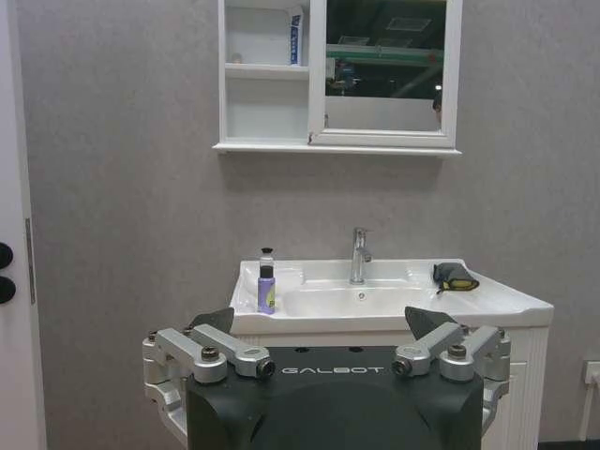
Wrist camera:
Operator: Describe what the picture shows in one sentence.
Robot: A robot marked GALBOT faces a white bathroom vanity with a sink, chrome faucet, purple bottle and a dark item on the counter, below a white mirrored wall cabinet with open shelves.
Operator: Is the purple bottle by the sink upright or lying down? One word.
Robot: Upright
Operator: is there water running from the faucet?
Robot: No, it's not running.
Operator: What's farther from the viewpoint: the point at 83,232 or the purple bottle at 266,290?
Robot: the point at 83,232
